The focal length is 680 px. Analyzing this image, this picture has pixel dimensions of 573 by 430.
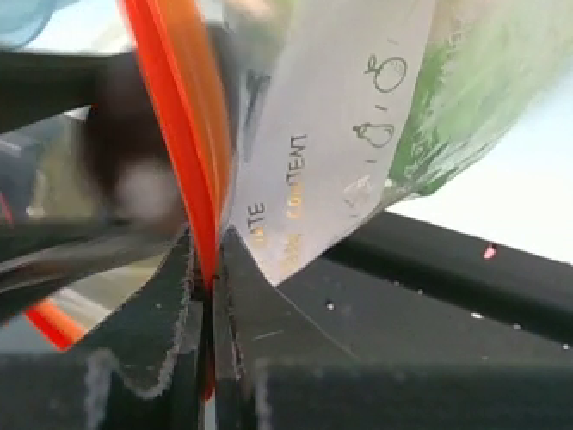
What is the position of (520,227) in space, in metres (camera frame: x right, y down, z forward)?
(0.115, 0.006, 0.349)

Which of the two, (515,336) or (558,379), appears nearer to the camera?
(558,379)

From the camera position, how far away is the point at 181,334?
3.39 inches

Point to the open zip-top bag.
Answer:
(363, 135)

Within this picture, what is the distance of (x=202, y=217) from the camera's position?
122mm

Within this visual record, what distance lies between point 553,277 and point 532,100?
0.298ft

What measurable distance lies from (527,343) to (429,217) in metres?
0.080

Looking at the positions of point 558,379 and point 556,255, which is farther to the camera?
point 556,255

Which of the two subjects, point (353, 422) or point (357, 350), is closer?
point (353, 422)

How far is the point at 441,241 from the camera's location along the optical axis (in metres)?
0.378

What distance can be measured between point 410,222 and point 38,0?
31.7 centimetres

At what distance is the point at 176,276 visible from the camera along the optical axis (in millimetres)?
108

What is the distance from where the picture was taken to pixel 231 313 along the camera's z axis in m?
0.094

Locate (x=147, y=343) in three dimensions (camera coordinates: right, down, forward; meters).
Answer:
(-0.017, 0.015, 0.082)

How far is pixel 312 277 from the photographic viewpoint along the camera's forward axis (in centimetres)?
43.0

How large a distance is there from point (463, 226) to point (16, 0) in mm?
370

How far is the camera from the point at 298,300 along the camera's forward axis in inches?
17.41

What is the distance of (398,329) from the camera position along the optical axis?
0.406 m
